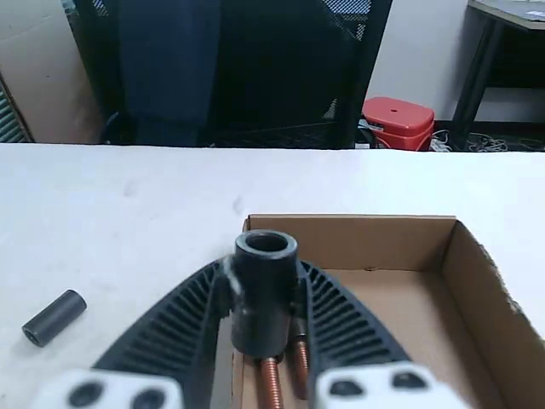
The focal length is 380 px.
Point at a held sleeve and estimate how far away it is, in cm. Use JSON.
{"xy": [264, 298], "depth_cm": 11.9}
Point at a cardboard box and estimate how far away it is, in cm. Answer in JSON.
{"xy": [451, 256], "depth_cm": 27.1}
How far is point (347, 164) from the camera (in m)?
0.426
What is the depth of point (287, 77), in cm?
56.9
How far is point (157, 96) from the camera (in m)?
0.461
